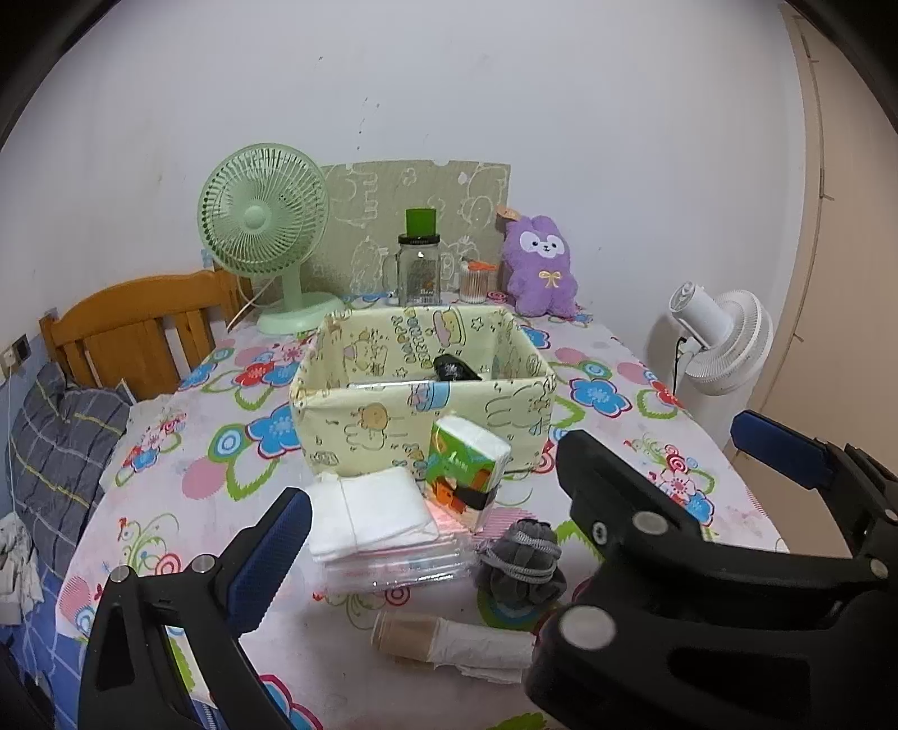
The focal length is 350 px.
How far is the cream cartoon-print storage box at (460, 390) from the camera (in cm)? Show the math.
True span ~ 18.9 cm
Opposite edges: (290, 396), (554, 388)
Span in the image = sqrt((554 - 290)**2 + (396 - 388)**2) = 264 px
Distance = focal length * true span / span in the image = 350 * 18.9 / 264 = 25.1 cm
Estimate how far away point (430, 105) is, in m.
0.499
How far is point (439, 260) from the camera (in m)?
0.565
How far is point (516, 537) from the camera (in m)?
0.206
